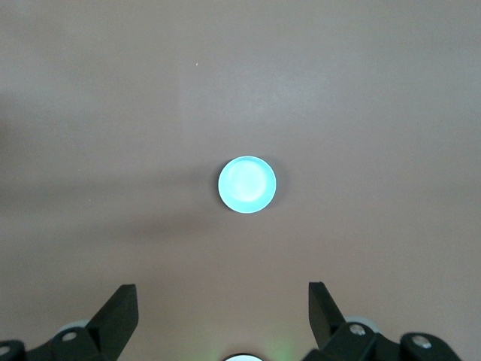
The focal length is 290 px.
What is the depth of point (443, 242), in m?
0.686
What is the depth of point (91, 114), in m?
0.599
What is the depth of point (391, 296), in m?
0.702
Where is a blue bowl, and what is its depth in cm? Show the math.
Location: (246, 184)
Edges: (217, 184), (276, 184)
Span in the image = 276 − 217 = 59 px
Actual span ≈ 12.4 cm
Depth = focal length × actual span / span in the image = 290 × 12.4 / 59 = 60.9 cm
